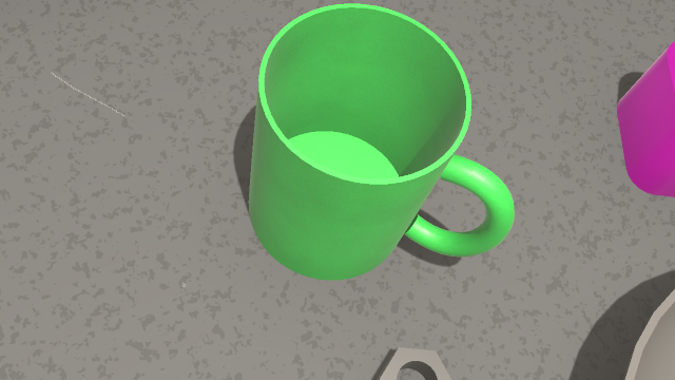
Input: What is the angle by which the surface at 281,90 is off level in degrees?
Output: 90
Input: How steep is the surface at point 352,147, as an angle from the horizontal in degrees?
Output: 0
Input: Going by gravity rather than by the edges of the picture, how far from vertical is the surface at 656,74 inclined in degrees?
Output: 0
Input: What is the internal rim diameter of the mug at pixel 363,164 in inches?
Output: 2.7
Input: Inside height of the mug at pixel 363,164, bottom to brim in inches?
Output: 3.2
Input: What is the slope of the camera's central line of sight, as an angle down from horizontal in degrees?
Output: 62
